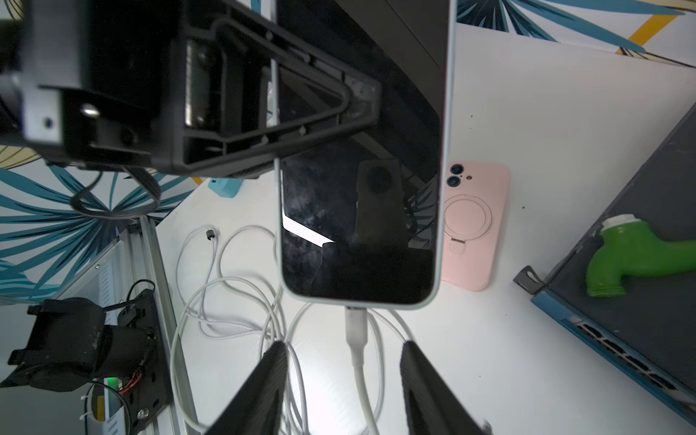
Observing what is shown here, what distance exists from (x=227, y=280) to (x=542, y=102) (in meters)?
0.525

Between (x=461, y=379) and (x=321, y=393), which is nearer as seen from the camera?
(x=461, y=379)

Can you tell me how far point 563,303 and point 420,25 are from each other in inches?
9.22

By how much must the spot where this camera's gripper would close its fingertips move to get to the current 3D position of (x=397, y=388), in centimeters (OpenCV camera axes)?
(5.7, 11.8, 15.9)

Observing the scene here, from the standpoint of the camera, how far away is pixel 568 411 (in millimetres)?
204

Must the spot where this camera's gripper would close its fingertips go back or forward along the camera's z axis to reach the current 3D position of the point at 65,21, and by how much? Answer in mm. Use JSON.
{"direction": "back", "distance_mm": 35}

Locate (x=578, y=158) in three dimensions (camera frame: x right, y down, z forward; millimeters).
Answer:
(276, -61, 285)

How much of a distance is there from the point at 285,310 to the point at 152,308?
269 millimetres

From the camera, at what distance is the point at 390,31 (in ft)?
0.286

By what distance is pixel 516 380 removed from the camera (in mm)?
224

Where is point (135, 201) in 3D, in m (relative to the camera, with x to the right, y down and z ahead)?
(-0.475, -0.028, 0.560)

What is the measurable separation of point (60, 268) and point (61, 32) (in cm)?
75.8

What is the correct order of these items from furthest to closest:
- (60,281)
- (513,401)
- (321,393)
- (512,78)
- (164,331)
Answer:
(60,281) > (164,331) > (512,78) > (321,393) > (513,401)

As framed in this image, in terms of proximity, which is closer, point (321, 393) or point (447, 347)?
point (447, 347)

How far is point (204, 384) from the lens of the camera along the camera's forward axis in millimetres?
336

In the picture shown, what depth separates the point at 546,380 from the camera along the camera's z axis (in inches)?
8.52

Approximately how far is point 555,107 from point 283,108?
39.0 cm

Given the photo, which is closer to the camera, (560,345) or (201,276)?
(560,345)

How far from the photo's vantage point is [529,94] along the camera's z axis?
0.344 m

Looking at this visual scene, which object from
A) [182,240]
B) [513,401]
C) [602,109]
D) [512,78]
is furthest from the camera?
[182,240]

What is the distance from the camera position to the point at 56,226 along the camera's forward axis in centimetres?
50.0

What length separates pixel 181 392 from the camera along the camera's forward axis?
0.342 m

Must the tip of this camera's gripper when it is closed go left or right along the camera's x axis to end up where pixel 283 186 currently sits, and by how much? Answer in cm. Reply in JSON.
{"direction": "left", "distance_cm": 2.5}

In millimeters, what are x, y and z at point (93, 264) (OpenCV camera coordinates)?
(-574, 107, 562)

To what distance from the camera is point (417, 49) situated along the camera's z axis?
8.7 cm

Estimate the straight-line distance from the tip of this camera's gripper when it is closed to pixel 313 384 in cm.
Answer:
23.5

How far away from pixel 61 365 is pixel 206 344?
0.152m
